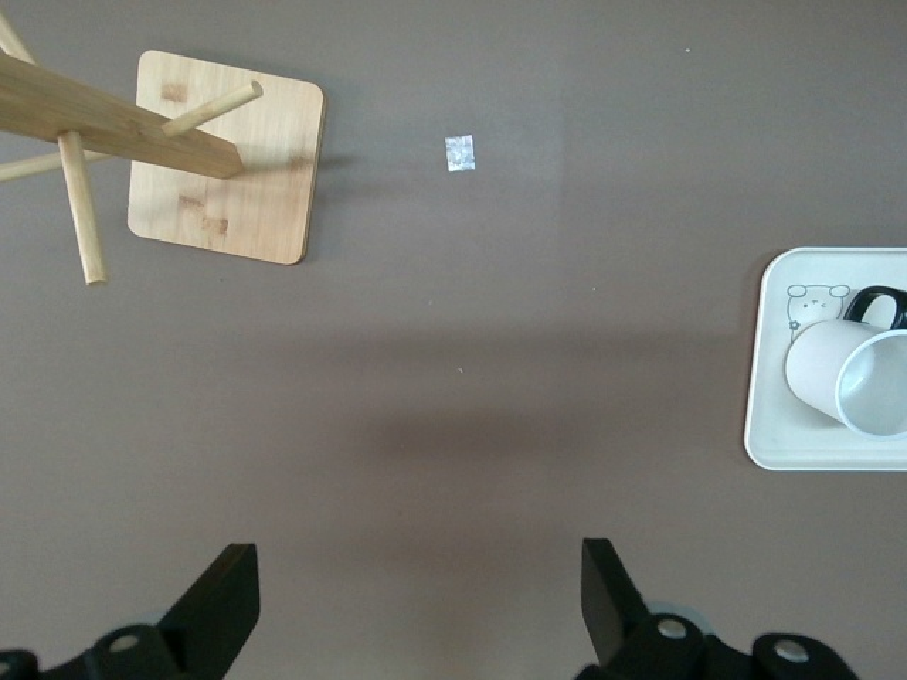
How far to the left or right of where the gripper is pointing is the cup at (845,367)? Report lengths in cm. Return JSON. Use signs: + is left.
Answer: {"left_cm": -32.6}
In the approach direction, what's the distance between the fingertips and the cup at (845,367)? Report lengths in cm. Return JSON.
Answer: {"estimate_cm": 28.4}
